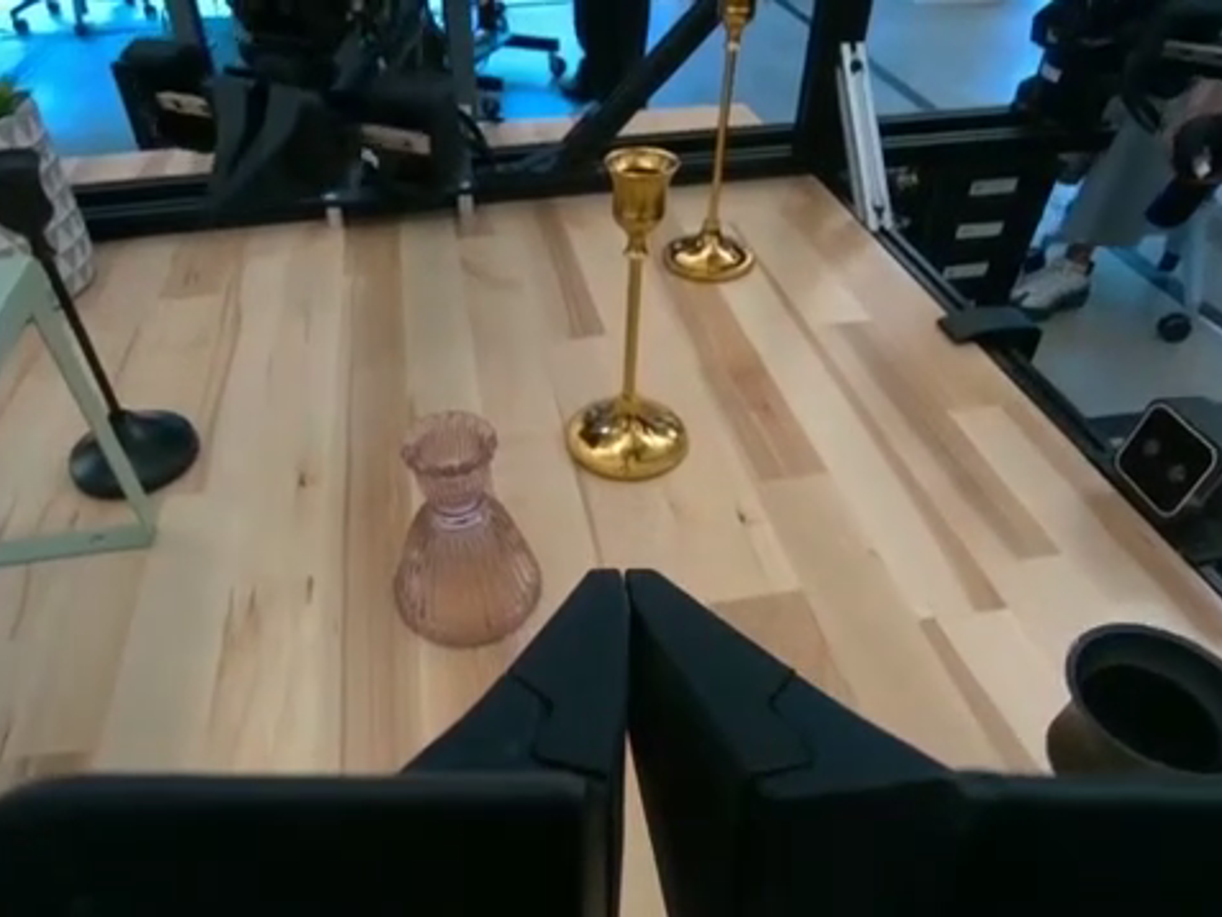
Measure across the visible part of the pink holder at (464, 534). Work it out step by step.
Real size ≈ 10.6 cm
Opposite edges: (466, 411), (466, 646)
Apparent size = 646 - 411 = 235 px
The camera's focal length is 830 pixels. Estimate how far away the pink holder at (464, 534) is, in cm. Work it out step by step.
Distance = focal length · real size / apparent size = 830 · 10.6 / 235 = 37.4 cm
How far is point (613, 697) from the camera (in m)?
0.07
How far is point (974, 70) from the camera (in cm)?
320.3
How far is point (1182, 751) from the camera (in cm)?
15.2
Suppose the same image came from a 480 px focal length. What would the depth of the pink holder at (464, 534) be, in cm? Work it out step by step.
Distance = focal length · real size / apparent size = 480 · 10.6 / 235 = 21.7 cm
